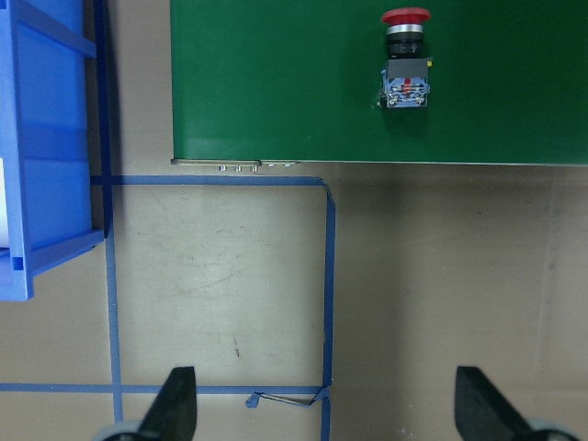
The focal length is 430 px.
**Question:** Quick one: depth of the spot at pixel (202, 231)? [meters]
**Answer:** I'd estimate 0.463 meters.

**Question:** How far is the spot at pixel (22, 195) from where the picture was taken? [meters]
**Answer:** 0.323 meters or so.

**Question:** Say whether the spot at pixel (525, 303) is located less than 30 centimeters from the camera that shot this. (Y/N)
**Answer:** N.

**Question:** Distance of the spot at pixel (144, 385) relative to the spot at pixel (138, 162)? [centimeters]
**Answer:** Around 25.3 centimeters, point to point.

